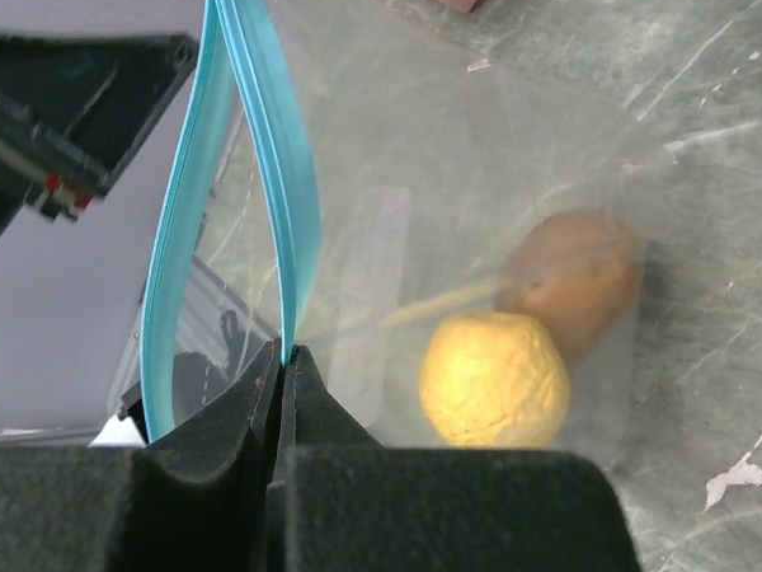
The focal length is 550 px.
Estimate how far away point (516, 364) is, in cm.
25.0
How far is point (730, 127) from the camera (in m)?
0.30
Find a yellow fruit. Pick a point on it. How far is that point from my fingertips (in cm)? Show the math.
Where the fingertips would meet: at (285, 354), depth ~ 14.9 cm
Yellow fruit: at (493, 370), depth ~ 25.2 cm
Ahead = object depth - fingertip depth = 25.2 - 14.9 = 10.3 cm
Right of the fingertips ~ 9.1 cm
Down from the fingertips ~ 2.0 cm
Straight-line distance = sqrt(ahead**2 + right**2 + down**2) = sqrt(10.3**2 + 9.1**2 + 2.0**2) = 13.9 cm
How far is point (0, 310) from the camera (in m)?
0.60
